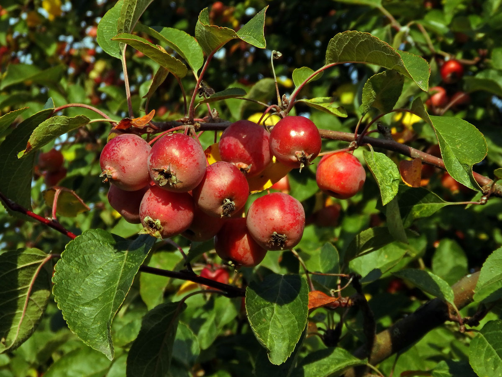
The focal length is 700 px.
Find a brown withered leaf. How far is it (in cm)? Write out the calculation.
Location: (135, 121)
Edge pixels: (113, 127), (154, 114)
Size in pixels = √((154 - 113)² + (127 - 114)²) = 43 px
Physical size ≈ 2.1 cm
Distance = focal length × physical size / size in pixels = 700 × 2.1 / 43 = 34.2 cm
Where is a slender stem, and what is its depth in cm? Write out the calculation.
Location: (127, 83)
Edge pixels: (124, 46), (131, 118)
Size in pixels = √((131 - 124)² + (118 - 46)²) = 72 px
Physical size ≈ 3.9 cm
Distance = focal length × physical size / size in pixels = 700 × 3.9 / 72 = 37.9 cm
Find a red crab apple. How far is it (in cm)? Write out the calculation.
Location: (276, 221)
Edge pixels: (248, 210), (303, 231)
Size in pixels = √((303 - 248)² + (231 - 210)²) = 59 px
Physical size ≈ 2.8 cm
Distance = focal length × physical size / size in pixels = 700 × 2.8 / 59 = 33.2 cm
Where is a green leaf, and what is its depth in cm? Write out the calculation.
Location: (97, 282)
Edge pixels: (80, 339), (111, 234)
Size in pixels = √((111 - 80)² + (339 - 234)²) = 109 px
Physical size ≈ 5.2 cm
Distance = focal length × physical size / size in pixels = 700 × 5.2 / 109 = 33.4 cm
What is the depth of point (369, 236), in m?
0.40
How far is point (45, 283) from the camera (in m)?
0.39
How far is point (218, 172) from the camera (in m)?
0.33
